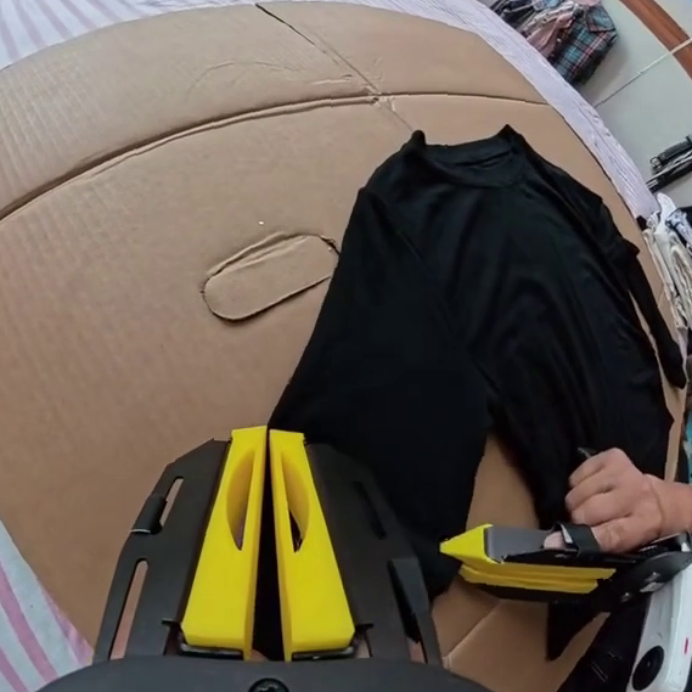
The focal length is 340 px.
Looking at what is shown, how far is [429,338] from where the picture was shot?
33.8 cm

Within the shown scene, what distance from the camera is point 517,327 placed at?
0.408 meters

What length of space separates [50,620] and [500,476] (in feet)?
1.505

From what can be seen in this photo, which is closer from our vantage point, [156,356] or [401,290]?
[156,356]

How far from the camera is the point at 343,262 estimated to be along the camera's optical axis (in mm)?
329

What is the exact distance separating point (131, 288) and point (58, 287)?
6.4 centimetres

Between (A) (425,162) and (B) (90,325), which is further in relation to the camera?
(A) (425,162)

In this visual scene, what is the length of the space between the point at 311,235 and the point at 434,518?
11.23 inches

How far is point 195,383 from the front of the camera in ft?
0.787

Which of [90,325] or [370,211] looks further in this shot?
[370,211]

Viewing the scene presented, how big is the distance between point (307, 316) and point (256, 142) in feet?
0.684

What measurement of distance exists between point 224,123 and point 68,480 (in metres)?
0.385

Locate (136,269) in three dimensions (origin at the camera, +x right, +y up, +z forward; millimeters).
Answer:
(-165, 72, 246)

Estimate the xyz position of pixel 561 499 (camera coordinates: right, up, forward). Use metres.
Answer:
(0.281, -0.167, 0.365)

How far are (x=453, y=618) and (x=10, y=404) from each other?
1.507ft

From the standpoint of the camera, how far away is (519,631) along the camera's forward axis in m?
0.310

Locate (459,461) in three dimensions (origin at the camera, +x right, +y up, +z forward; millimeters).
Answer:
(112, -103, 311)

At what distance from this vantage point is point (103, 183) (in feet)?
0.837

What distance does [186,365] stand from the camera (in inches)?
9.50

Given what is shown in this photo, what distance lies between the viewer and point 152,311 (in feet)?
0.794

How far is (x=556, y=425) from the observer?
396 millimetres
